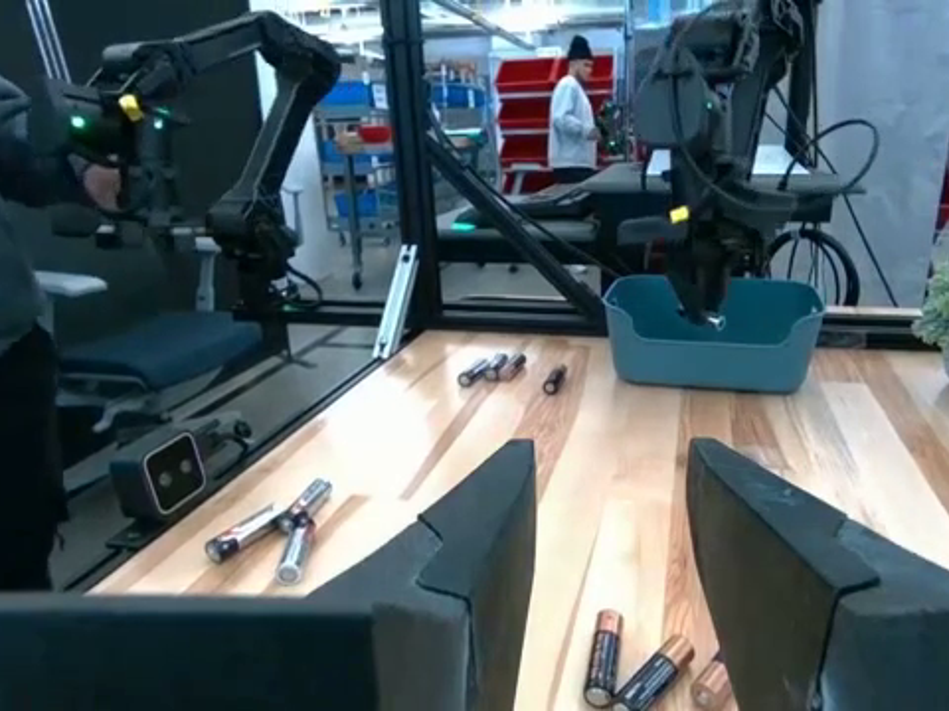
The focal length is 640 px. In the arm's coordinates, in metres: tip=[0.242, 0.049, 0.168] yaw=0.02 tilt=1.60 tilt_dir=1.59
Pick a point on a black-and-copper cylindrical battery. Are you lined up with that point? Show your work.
Black-and-copper cylindrical battery: at (605, 644)
Where the gripper would land if lowered straight down: below the image
Error right in the image ~ 0.015 m
Error up in the image ~ 0.146 m
Image right, in the arm's axes = (cos(yaw), sin(yaw)) = (cos(0.02), sin(0.02)) = (1.000, 0.020)
Image up, in the arm's axes = (-sin(yaw), cos(yaw)) = (-0.020, 1.000)
Move = error right * image right + error up * image up = 0.015 * (1.000, 0.020) + 0.146 * (-0.020, 1.000) = (0.012, 0.146) m
Target = tip + move = (0.242, 0.049) + (0.012, 0.146) = (0.254, 0.195) m
Distance to move = sqrt(0.012**2 + 0.146**2) = 0.146 m
Lined up (within 0.02 m)? 0.146 >= 0.02, so no
